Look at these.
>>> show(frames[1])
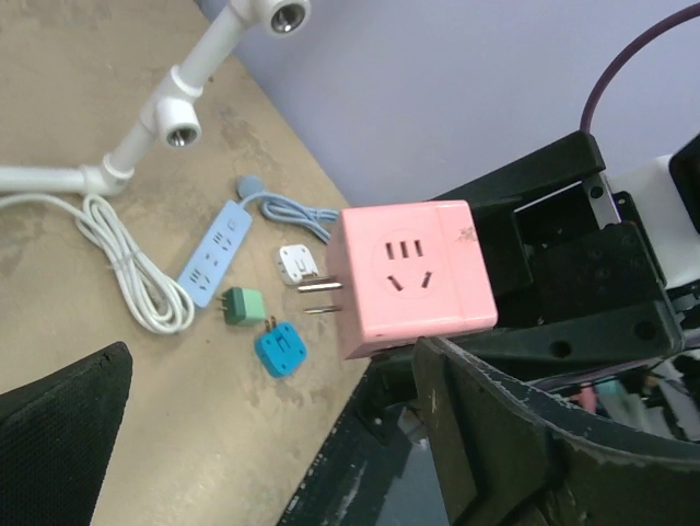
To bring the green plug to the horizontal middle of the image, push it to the right.
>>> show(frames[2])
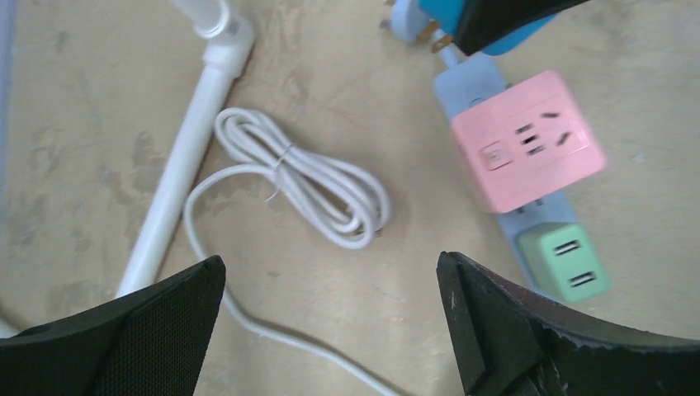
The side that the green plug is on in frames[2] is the right.
